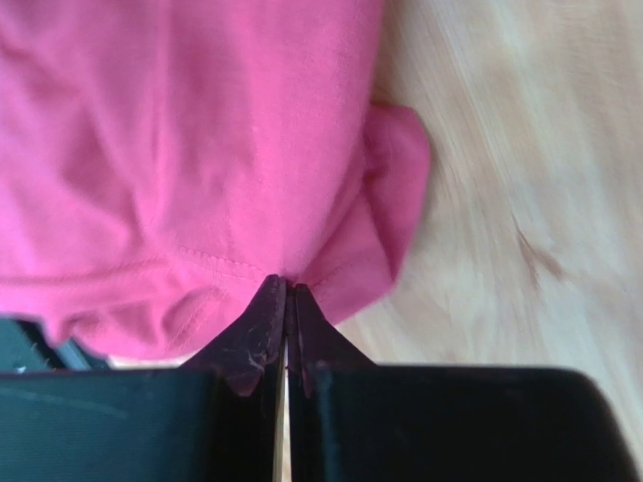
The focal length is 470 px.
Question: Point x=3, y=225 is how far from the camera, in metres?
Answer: The depth is 0.184 metres.

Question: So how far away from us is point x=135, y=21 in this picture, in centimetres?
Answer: Its depth is about 15.6 centimetres.

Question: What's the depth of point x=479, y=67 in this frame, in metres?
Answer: About 0.149 metres from the camera.

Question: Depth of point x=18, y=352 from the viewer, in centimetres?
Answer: Estimated at 24.1 centimetres.

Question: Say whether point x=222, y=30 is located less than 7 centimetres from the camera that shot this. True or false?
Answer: false

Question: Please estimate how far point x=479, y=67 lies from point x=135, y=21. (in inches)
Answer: About 4.6 inches, straight-line.

